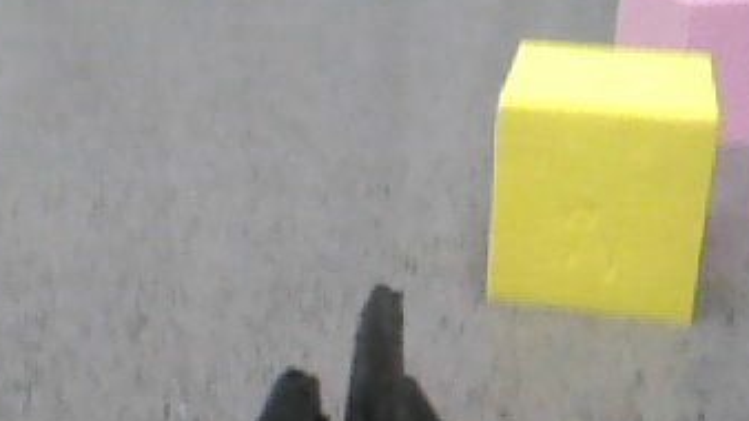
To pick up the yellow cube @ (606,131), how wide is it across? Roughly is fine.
Approx. 59 mm.
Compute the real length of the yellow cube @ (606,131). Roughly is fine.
Approx. 85 mm.
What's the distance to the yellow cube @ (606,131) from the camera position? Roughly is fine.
Approx. 301 mm.
